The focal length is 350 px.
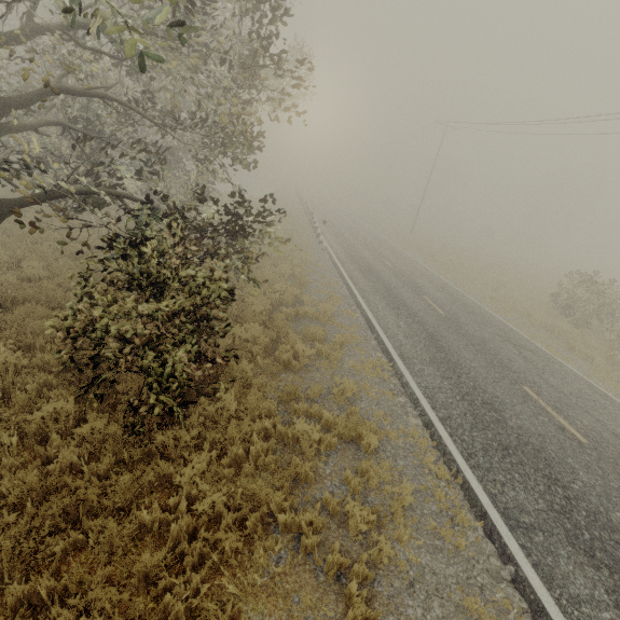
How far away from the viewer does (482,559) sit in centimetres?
503

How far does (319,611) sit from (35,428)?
16.1 feet

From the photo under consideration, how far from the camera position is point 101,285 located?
510 cm

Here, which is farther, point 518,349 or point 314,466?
point 518,349

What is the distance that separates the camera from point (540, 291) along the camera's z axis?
77.4 feet

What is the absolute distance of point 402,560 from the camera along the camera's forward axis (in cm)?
478

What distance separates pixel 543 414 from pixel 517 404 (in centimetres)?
64

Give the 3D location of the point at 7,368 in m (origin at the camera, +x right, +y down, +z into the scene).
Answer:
(-5.79, 1.12, 6.71)

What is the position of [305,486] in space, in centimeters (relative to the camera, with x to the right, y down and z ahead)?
(-6, 288, 559)

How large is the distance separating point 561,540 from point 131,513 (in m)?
6.41

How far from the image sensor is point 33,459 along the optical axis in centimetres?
528

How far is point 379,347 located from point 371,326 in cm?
149

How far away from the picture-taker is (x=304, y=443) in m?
6.20

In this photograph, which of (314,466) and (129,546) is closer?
(129,546)

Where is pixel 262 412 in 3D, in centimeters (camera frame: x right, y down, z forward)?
(-93, 203, 685)

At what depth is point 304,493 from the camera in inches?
216

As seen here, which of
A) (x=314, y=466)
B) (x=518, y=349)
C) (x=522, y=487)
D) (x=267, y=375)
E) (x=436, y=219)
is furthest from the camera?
(x=436, y=219)

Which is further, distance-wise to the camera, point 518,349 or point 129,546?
point 518,349

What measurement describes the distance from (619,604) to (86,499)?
24.3 ft

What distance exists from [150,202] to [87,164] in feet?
23.0

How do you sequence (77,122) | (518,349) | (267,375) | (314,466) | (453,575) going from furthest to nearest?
(518,349) → (77,122) → (267,375) → (314,466) → (453,575)

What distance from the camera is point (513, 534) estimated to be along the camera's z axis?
17.5ft
